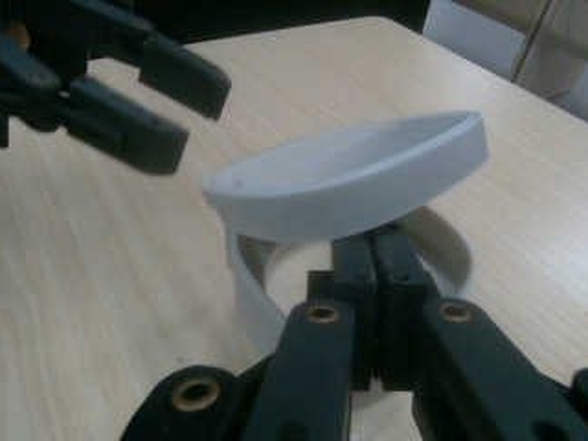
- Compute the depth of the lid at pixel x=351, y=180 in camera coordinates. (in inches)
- 3.4 in
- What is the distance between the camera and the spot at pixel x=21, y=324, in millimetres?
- 226 mm
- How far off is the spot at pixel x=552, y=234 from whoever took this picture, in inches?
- 11.5 in
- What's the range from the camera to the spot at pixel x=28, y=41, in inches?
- 7.5 in
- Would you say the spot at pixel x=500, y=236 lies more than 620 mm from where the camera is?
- no
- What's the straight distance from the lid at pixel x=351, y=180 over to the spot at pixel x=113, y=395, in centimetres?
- 17.8 cm
